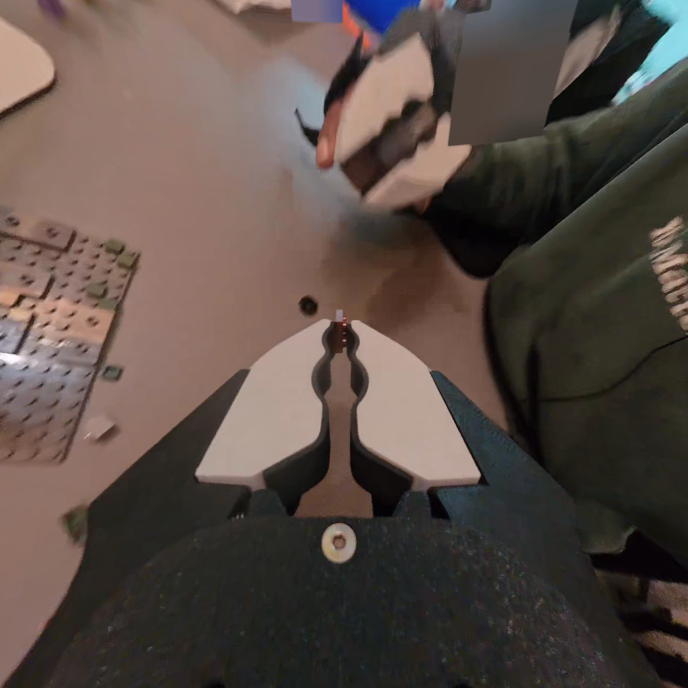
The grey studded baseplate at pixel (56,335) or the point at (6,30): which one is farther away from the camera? point at (6,30)
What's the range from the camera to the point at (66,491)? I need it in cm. 14.0
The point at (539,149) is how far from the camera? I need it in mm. 332
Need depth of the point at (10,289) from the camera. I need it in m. 0.149
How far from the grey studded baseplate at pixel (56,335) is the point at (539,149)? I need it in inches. 18.6
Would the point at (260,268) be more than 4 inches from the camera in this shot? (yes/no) yes
